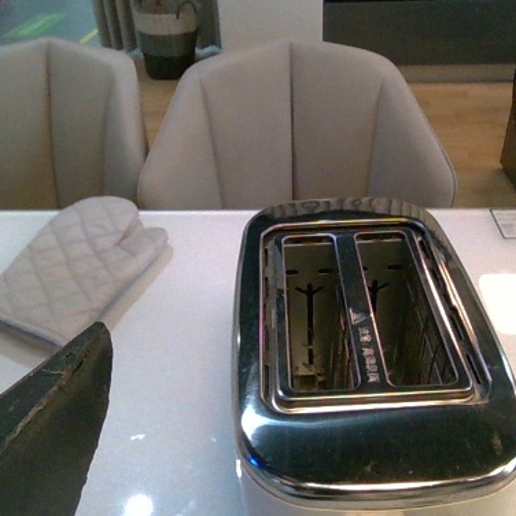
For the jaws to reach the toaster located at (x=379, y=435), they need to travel 34 millimetres right, 149 millimetres down and 99 millimetres forward.
